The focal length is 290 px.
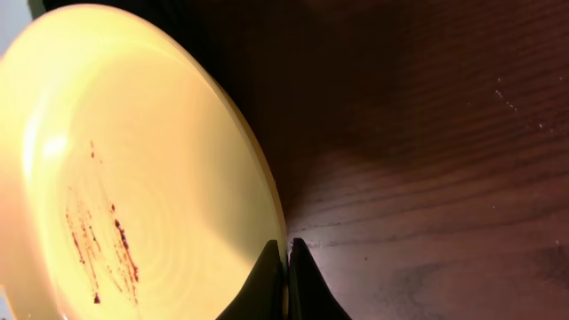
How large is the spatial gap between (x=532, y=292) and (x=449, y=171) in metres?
0.074

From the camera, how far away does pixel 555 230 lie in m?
0.139

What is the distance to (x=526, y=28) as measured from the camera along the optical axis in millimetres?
132

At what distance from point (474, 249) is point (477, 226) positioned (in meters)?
0.012

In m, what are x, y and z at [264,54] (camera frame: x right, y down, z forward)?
(-0.009, -0.057, 0.157)

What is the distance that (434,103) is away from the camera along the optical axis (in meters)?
0.144

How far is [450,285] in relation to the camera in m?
0.152

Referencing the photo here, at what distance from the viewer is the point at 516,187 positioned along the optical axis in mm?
140

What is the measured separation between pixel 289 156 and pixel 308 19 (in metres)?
0.073

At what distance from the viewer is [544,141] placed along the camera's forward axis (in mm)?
136

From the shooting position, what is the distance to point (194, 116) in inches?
4.52

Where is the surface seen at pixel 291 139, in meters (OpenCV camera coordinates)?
(0.005, -0.011, 0.160)

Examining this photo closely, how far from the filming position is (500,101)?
138 mm

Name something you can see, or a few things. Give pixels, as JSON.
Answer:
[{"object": "yellow plate", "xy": [133, 169]}]

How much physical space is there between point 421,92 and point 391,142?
2.9 cm
